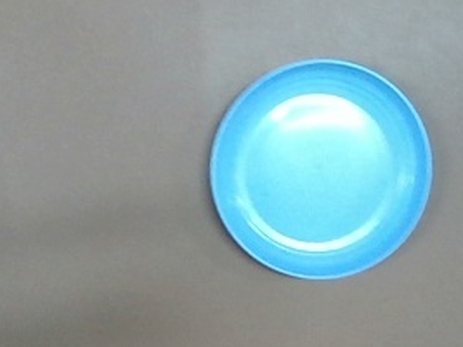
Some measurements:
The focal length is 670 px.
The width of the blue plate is 0.196 metres.
